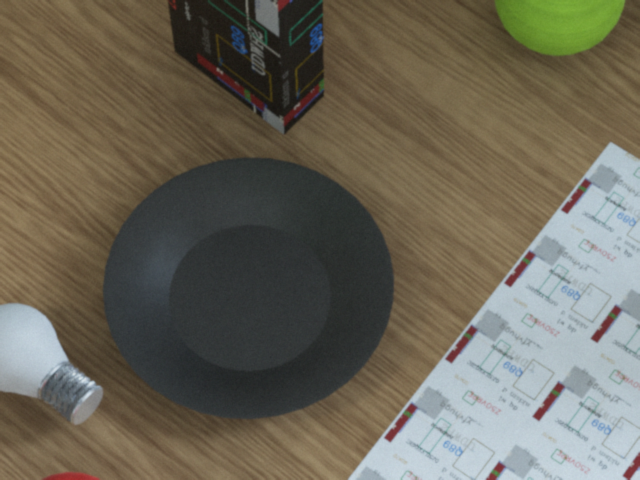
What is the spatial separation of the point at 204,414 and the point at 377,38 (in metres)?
0.267

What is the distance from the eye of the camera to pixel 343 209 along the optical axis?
1175 mm

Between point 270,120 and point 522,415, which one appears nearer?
point 522,415

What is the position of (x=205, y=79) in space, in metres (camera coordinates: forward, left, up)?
(1.237, 0.069, 0.097)

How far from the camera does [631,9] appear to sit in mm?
1257

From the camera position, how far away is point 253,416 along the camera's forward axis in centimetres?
111.3

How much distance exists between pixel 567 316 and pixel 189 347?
215mm

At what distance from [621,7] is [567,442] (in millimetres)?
266

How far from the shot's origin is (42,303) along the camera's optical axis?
116.9cm

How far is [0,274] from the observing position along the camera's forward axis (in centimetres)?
117.7

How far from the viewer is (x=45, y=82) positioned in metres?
1.237

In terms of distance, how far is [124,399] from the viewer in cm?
114.1

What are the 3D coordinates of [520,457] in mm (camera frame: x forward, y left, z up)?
(1122, -110, -120)

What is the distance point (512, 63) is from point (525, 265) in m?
0.137

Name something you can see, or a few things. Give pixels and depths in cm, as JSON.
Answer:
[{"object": "bulb", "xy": [42, 365], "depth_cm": 110.8}]

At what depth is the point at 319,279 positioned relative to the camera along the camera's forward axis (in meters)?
1.169

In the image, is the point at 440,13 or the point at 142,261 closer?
the point at 142,261
